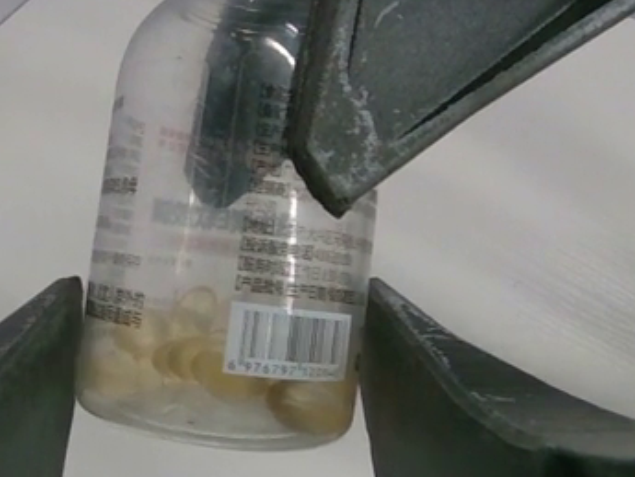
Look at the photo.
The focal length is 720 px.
the spot at pixel <253, 131> depth from viewpoint	12cm.
the spot at pixel <558, 439> depth from viewpoint	7cm.
the spot at pixel <505, 286> depth from viewpoint	55cm.
the spot at pixel <35, 476> depth from viewpoint	12cm.
the spot at pixel <593, 439> depth from viewpoint	7cm.
